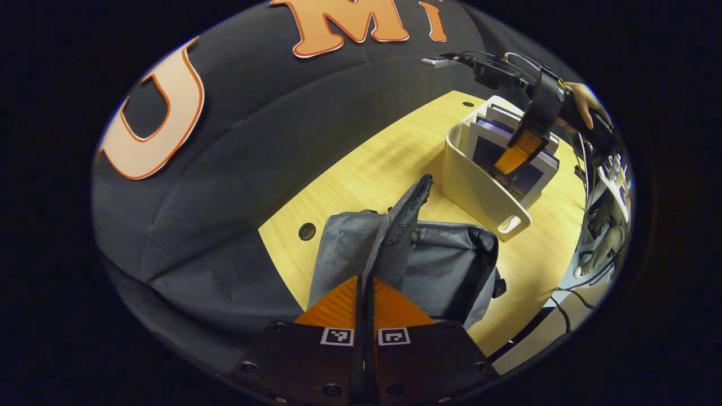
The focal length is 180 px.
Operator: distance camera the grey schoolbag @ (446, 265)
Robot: In camera coordinates, the grey schoolbag @ (446, 265) has a depth of 327 mm.
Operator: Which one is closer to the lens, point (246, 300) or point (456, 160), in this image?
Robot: Measured from the camera, the closer of point (246, 300) and point (456, 160) is point (456, 160).
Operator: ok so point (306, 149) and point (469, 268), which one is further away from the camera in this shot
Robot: In this photo, of point (306, 149) and point (469, 268), the more distant one is point (306, 149).
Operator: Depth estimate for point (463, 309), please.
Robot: The camera is separated from point (463, 309) by 258 mm.
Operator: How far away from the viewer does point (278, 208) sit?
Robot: Along the camera's viewing axis, point (278, 208) is 539 mm out.
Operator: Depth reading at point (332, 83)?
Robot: Point (332, 83) sits 323 mm from the camera.
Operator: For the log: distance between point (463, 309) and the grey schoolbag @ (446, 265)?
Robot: As the crow flies, point (463, 309) to the grey schoolbag @ (446, 265) is 118 mm.
